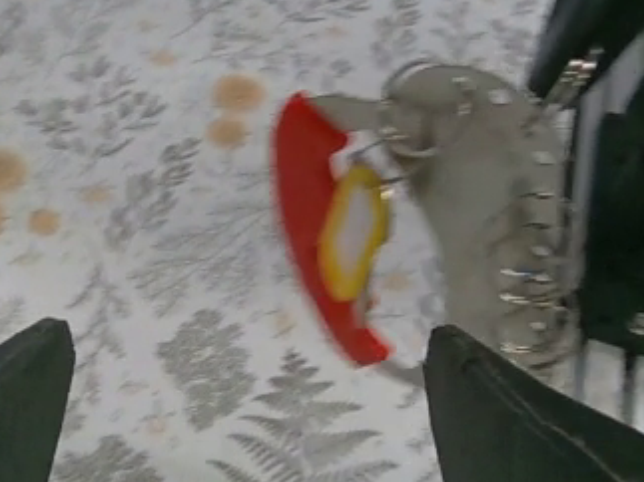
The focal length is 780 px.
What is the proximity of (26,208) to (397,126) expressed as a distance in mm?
367

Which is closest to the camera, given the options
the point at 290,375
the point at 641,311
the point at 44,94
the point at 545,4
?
the point at 290,375

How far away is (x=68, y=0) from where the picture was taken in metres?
0.606

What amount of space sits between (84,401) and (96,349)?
0.032 meters

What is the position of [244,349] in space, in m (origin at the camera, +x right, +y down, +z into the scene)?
(-0.046, 0.063, 0.451)

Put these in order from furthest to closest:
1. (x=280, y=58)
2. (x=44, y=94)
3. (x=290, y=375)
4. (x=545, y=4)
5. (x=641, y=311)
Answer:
(x=545, y=4), (x=280, y=58), (x=44, y=94), (x=641, y=311), (x=290, y=375)

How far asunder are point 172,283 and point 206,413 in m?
0.087

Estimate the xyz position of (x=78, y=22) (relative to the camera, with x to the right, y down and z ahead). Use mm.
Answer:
(-191, -171, 594)

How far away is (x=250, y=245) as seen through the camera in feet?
1.623

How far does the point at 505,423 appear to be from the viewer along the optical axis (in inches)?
4.21

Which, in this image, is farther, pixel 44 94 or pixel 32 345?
pixel 44 94

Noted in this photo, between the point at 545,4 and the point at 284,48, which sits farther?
the point at 545,4

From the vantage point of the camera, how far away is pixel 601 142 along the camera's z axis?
579 mm

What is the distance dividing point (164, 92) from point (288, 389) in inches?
9.72

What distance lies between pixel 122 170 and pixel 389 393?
22.9 cm

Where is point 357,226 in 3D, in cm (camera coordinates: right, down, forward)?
(0.9, -0.4, 20.4)

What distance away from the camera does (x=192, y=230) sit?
19.51 inches

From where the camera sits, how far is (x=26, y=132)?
20.58 inches

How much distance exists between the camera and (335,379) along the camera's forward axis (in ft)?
1.475

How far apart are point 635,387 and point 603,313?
48 mm

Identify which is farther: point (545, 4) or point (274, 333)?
point (545, 4)

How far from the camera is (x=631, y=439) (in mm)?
95

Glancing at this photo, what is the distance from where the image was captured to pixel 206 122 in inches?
21.70
